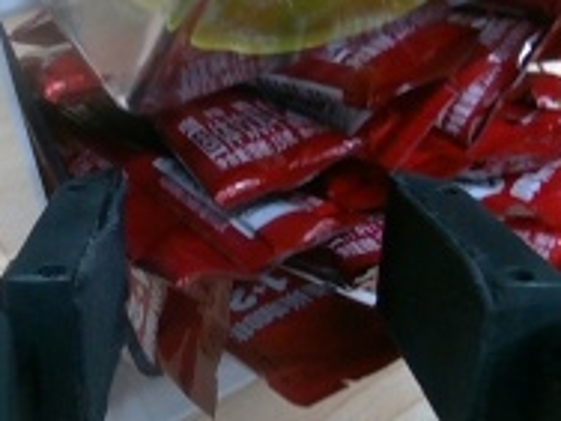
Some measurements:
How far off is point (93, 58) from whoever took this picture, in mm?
around 82 millimeters
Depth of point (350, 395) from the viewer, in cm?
around 20.6 centimeters
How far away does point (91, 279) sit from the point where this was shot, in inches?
around 2.9 inches
